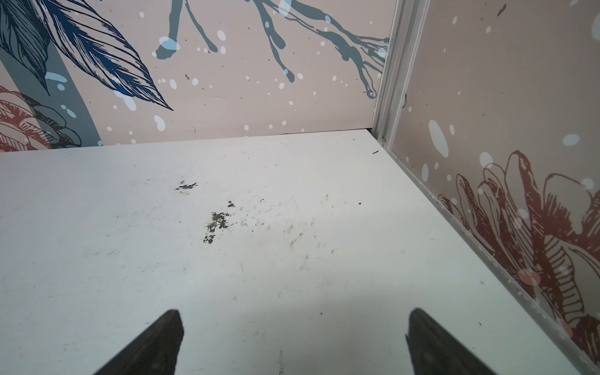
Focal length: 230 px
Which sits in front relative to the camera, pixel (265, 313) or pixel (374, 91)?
Pixel (265, 313).
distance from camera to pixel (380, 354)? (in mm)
178 millimetres.
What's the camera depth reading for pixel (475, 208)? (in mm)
318 millimetres.
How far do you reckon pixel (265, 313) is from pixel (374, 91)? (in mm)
442 millimetres.
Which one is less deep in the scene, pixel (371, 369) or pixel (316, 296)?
Pixel (371, 369).
